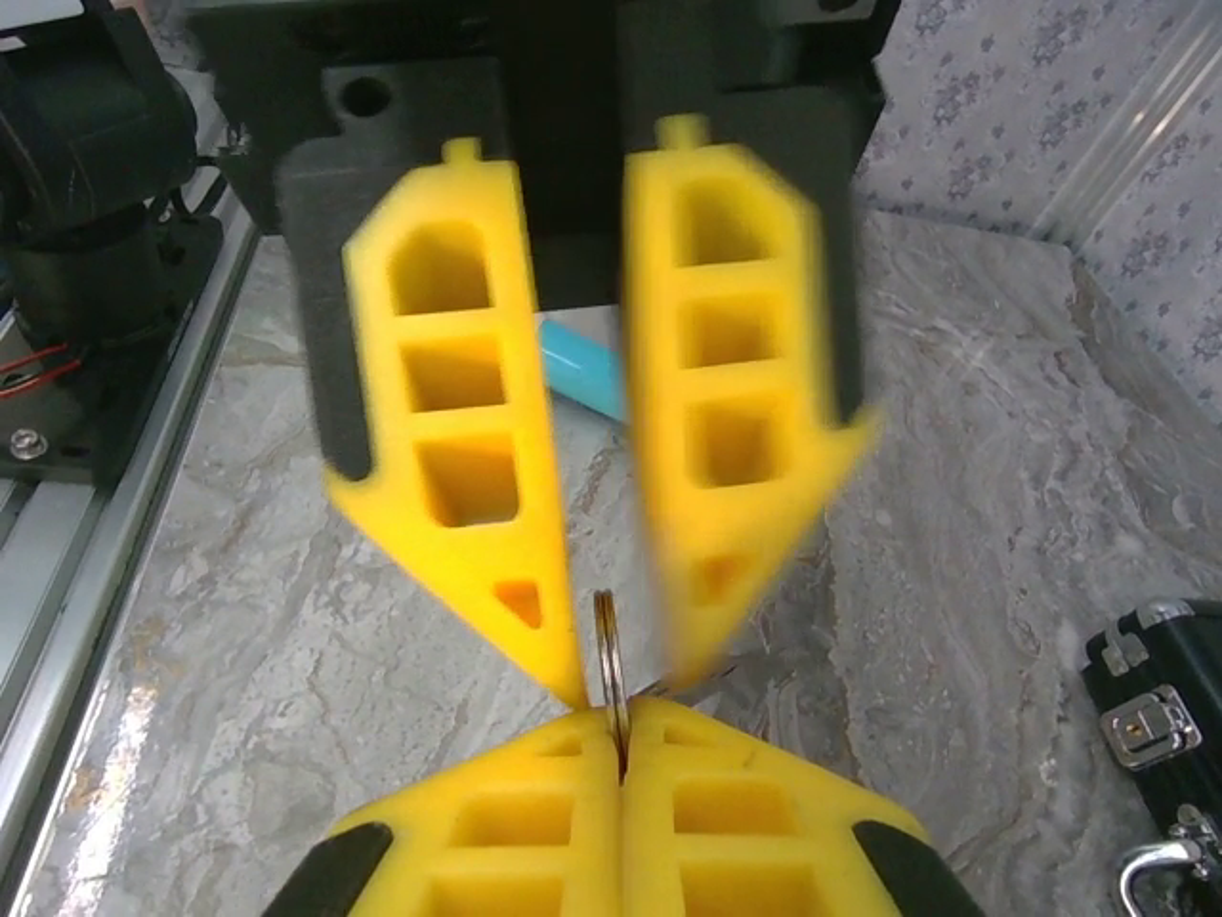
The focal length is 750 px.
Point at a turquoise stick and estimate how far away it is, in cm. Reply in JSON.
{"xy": [583, 373], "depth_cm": 40.0}
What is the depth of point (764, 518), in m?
0.084
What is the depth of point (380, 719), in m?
0.286
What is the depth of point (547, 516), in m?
0.082
